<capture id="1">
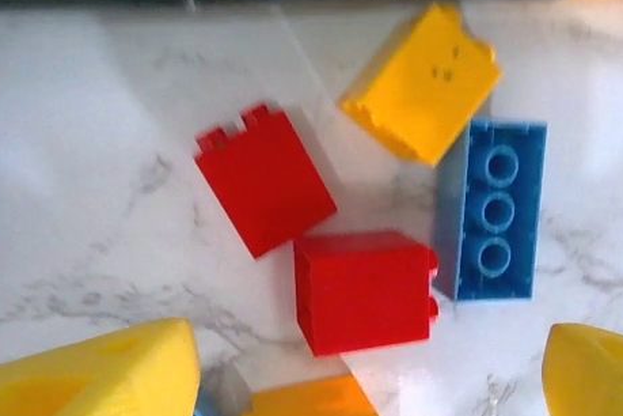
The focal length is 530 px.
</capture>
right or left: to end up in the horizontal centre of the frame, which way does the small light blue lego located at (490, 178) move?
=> left
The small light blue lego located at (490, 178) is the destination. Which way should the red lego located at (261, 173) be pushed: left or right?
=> right
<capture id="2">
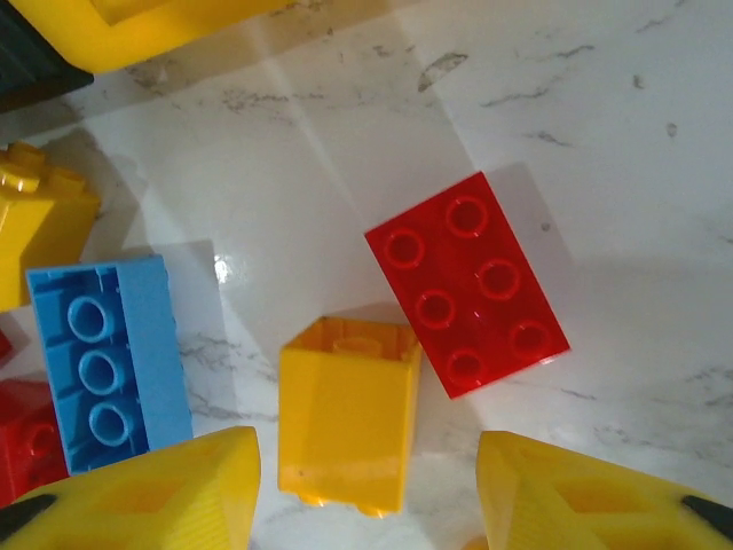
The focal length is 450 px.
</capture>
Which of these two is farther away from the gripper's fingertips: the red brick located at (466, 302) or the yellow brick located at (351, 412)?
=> red brick
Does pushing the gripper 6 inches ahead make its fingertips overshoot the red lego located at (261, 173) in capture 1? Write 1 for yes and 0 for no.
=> 1
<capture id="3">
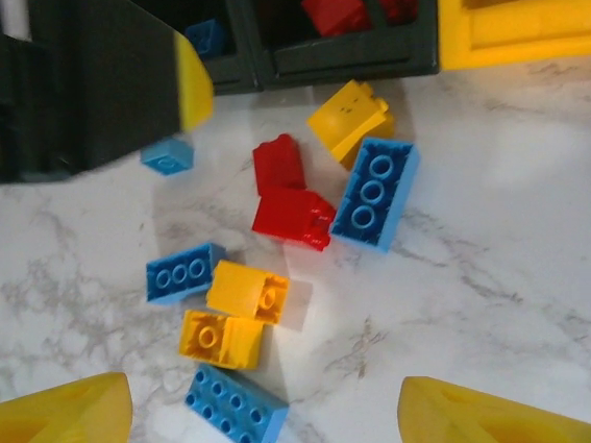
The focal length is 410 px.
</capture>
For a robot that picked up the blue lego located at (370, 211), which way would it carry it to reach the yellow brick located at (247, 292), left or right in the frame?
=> left
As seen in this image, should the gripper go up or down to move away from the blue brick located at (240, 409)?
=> up
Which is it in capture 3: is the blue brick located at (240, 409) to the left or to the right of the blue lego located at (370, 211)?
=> left
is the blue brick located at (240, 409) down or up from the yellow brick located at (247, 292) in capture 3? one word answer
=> down
